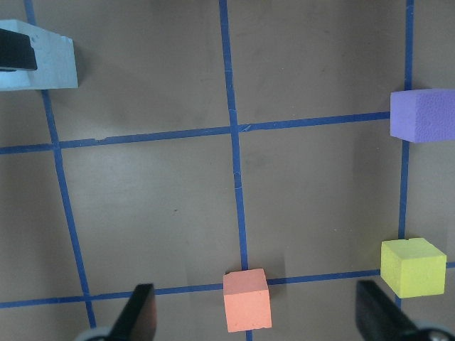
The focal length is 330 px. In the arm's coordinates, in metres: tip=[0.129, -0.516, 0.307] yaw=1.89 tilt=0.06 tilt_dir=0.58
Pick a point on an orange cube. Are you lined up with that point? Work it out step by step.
Orange cube: at (245, 289)
Where the gripper would land: (234, 174)
Offset right in the image ≈ 0.010 m
Offset up in the image ≈ -0.151 m
Image right, in the arm's axes = (cos(yaw), sin(yaw)) = (cos(1.89), sin(1.89)) = (-0.314, 0.949)
Image up, in the arm's axes = (-sin(yaw), cos(yaw)) = (-0.949, -0.314)
Move = offset right × image right + offset up × image up = 0.010 × (-0.314, 0.949) + (-0.151) × (-0.949, -0.314) = (0.140, 0.057) m
Goal = tip + move = (0.129, -0.516) + (0.140, 0.057) = (0.269, -0.459) m
Length of the move = √(0.140² + 0.057²) = 0.151 m
Lined up (within 0.02 m)? 0.151 ≥ 0.02, so no
